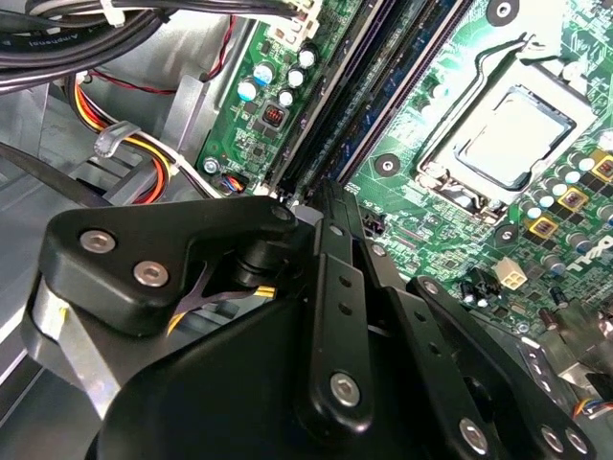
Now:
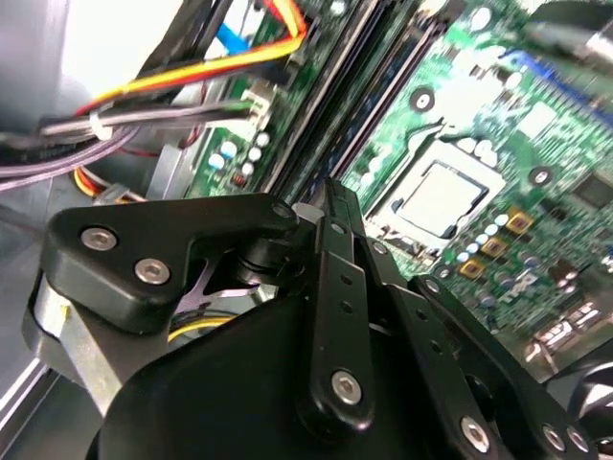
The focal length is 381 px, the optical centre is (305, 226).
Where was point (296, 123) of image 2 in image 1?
[347, 38]
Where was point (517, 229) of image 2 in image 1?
[603, 177]
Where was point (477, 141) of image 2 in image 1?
[565, 63]
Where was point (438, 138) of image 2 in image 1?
[518, 59]
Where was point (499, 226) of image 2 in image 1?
[582, 173]
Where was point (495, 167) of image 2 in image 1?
[585, 96]
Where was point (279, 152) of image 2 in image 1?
[325, 77]
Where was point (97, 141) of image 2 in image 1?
[106, 29]
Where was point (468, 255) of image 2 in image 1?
[540, 210]
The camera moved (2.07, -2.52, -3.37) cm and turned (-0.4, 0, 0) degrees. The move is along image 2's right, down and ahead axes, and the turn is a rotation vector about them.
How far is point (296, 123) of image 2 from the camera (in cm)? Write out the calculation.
Same point in image 1: (347, 38)
Lens distortion: small
Without the rotation = (347, 38) rotated by (0.4, 0, 0) degrees = (347, 35)
Parallax in y = 35 − 123 = -88 px
Pixels from centre = 35 − 226 = -191 px
Depth = (focal length × move down − pixels from centre × move ahead) ÷ parallax = (381 × (-2.52) − (-191) × (-3.37)) ÷ (-88) = (-960.12 − 643.67) ÷ (-88) = -1603.79 ÷ (-88) = 18.2 cm
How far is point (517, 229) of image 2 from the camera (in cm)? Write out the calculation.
Same point in image 1: (603, 177)
Lens distortion: small
Without the rotation = (603, 177) rotated by (0.4, 0, 0) degrees = (603, 174)
Parallax in x = 603 − 517 = 86 px
Pixels from centre = 603 − 305 = 298 px
Depth = (focal length × move right − pixels from centre × move ahead) ÷ parallax = (381 × 2.07 − 298 × (-3.37)) ÷ 86 = (788.67 − (-1004.26)) ÷ 86 = 1792.93 ÷ 86 = 20.8 cm
